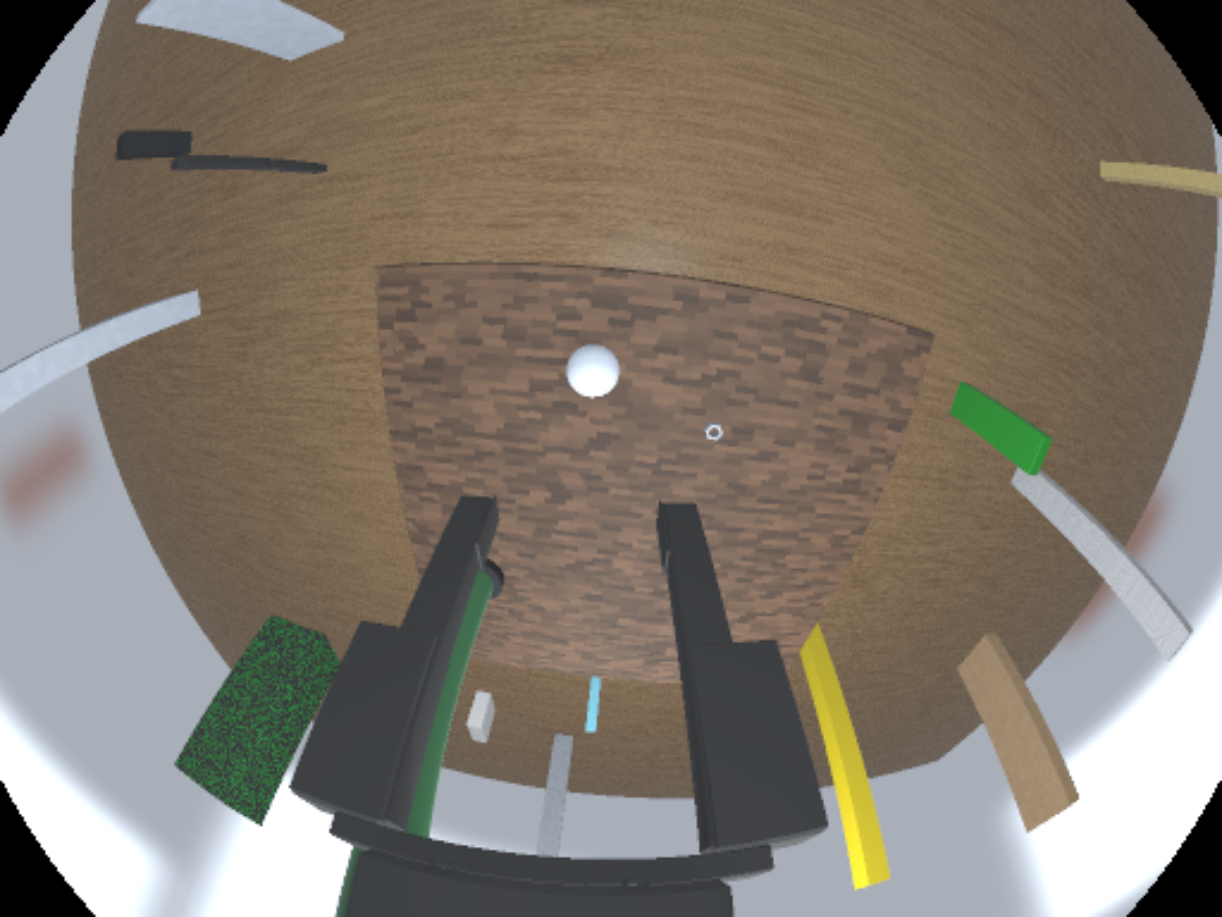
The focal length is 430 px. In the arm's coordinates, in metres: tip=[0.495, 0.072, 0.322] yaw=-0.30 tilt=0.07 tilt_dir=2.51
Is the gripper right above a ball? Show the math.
Ball: pixel (593, 371)
Where the gripper would land: (618, 329)
Offset right in the picture ≈ -0.023 m
Offset up in the picture ≈ -0.034 m
Picture right, in the arm's axes = (cos(yaw), sin(yaw)) = (cos(-0.30), sin(-0.30)) = (0.955, -0.296)
Picture up, in the arm's axes = (-sin(yaw), cos(yaw)) = (0.296, 0.955)
Move = offset right × picture right + offset up × picture up = -0.023 × (0.955, -0.296) + (-0.034) × (0.296, 0.955) = (-0.032, -0.026) m
Target = tip + move = (0.495, 0.072) + (-0.032, -0.026) = (0.463, 0.046) m
Distance to move = √((-0.032)² + (-0.026)²) = 0.041 m
Lined up (within 0.02 m)? 0.041 ≥ 0.02, so no
